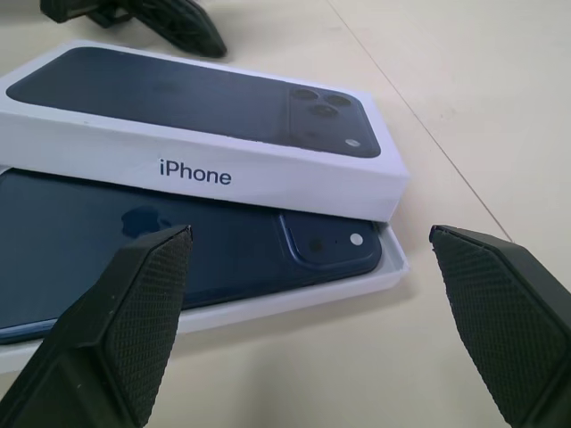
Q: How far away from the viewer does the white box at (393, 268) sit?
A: About 16.3 centimetres
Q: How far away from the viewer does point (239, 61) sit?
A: About 25.3 centimetres
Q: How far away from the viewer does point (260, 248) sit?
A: About 14.9 centimetres
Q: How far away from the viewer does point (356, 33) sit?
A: About 30.2 centimetres
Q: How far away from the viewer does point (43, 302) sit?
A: About 12.4 centimetres
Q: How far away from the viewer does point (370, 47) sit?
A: About 29.1 centimetres
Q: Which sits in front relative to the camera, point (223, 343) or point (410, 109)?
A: Point (223, 343)
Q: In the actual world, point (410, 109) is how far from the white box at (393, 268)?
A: About 13.6 centimetres
